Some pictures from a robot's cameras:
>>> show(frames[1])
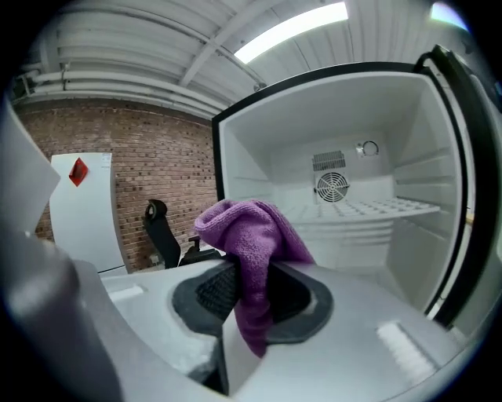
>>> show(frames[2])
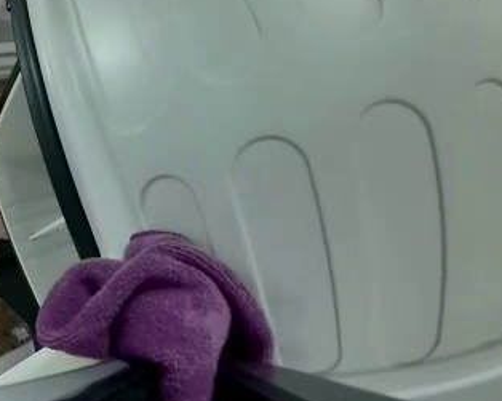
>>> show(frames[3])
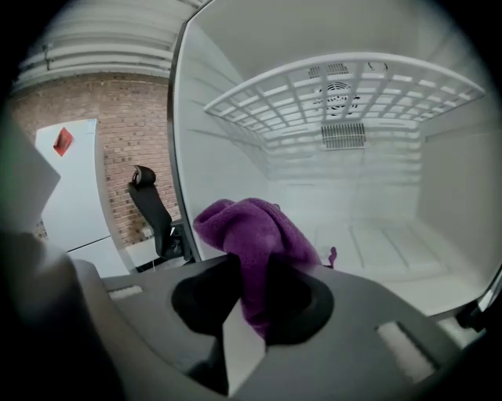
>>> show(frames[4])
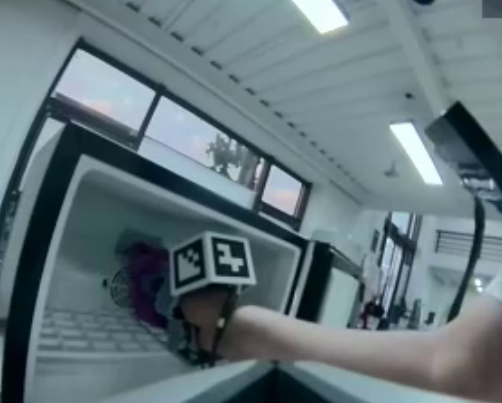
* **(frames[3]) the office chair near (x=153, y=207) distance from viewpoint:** 31.7 inches.
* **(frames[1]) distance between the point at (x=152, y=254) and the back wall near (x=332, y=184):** 68.0 inches.
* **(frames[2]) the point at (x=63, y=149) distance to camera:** 4.8 inches.
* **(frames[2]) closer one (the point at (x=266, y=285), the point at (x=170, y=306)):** The point at (x=170, y=306).
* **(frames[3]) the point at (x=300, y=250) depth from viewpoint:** 3.7 inches.
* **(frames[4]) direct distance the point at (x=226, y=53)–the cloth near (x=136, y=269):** 94.9 inches.
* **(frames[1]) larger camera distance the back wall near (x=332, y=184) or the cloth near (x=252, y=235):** The back wall.
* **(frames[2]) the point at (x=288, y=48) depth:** 4.2 inches.
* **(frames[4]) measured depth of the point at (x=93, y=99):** 88.3 inches.
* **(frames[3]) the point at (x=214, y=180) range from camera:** 5.8 inches.
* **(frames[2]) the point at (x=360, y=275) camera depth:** 4.6 inches.
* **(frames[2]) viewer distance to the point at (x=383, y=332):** 4.7 inches.
